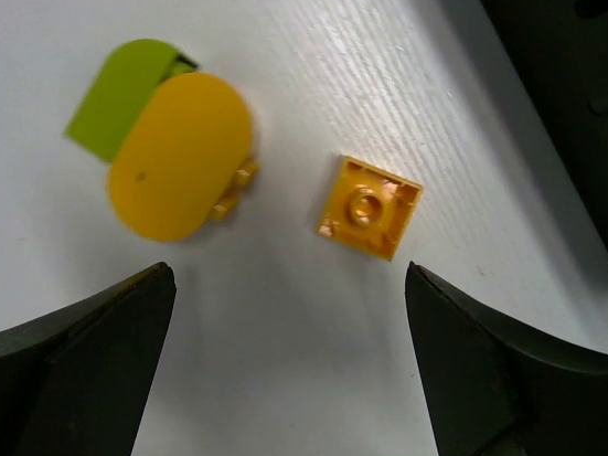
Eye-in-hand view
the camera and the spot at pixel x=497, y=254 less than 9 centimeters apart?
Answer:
No
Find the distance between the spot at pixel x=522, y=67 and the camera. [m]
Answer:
The camera is 0.168 meters from the spot at pixel x=522, y=67.
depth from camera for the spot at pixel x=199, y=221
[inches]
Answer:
Approximately 6.2 inches.
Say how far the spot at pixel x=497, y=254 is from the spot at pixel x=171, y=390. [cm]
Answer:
That's roughly 16.3 centimeters.
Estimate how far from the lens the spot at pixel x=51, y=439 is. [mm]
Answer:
Roughly 80 millimeters.
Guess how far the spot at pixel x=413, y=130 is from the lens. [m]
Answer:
Depth: 0.180 meters.
